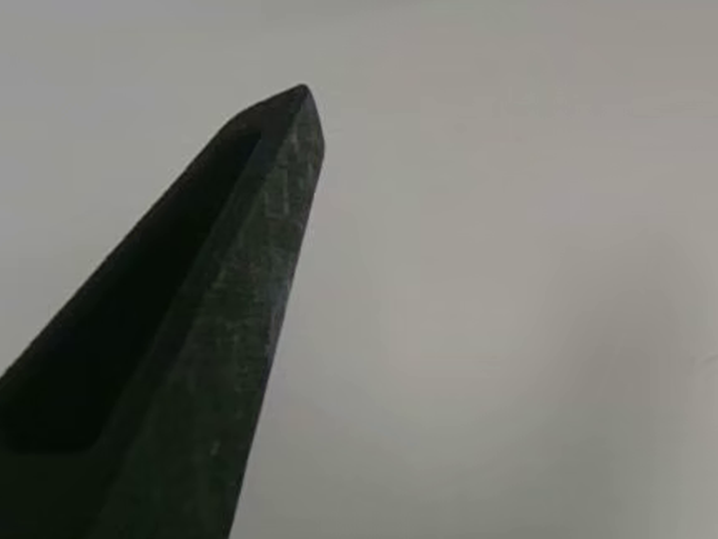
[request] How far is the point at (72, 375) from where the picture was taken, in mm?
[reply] 89 mm.
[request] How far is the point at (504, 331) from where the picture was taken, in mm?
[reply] 274 mm.
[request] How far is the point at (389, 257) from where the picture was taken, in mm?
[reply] 293 mm.
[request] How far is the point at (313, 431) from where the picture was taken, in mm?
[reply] 284 mm.
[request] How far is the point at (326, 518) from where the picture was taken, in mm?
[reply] 275 mm.
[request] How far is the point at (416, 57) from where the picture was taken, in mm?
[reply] 312 mm.
